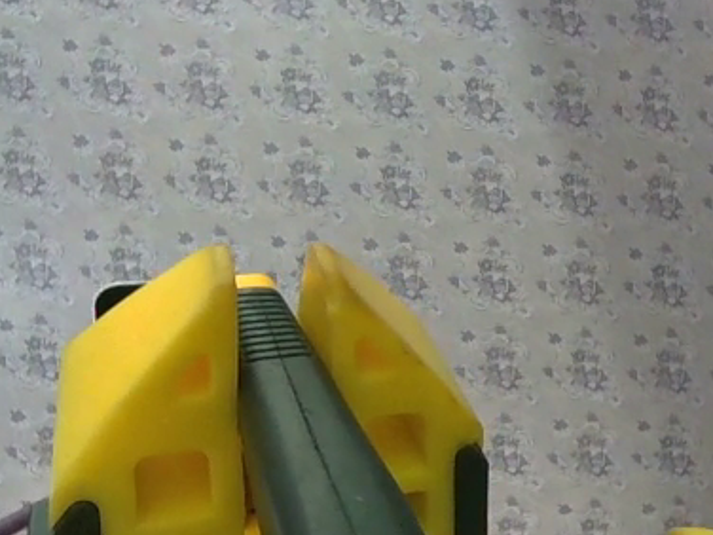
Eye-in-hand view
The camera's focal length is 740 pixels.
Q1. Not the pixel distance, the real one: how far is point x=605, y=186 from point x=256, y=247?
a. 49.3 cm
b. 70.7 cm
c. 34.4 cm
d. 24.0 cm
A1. c.

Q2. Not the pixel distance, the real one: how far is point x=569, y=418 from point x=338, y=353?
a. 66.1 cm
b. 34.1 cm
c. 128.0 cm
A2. a.

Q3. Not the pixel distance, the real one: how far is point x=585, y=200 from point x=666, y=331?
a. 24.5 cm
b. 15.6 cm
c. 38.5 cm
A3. b.

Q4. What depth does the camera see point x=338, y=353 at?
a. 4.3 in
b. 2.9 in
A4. a.

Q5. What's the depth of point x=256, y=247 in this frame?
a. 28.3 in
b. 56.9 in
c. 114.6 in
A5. a.

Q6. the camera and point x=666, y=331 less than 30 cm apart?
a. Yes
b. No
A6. b.

